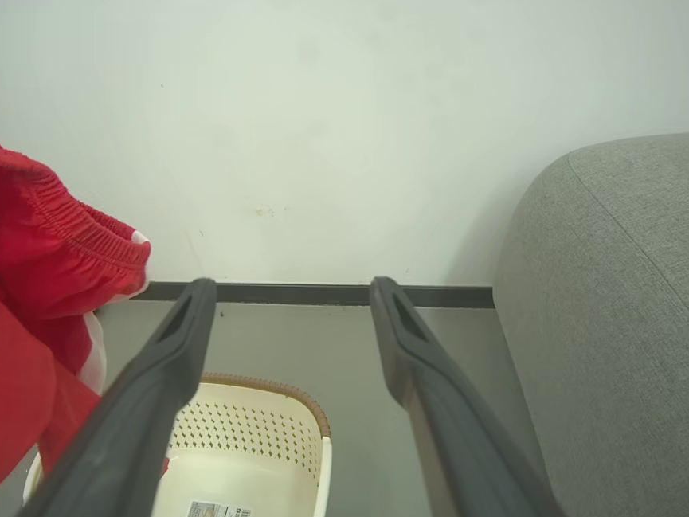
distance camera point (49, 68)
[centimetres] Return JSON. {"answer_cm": 53.3}
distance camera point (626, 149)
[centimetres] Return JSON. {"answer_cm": 42.1}
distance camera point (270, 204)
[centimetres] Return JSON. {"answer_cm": 63.2}
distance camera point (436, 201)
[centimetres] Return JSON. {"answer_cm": 60.0}
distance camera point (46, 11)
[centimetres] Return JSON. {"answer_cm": 48.9}
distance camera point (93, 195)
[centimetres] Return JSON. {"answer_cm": 65.7}
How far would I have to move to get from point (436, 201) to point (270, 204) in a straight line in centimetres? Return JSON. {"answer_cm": 25.8}
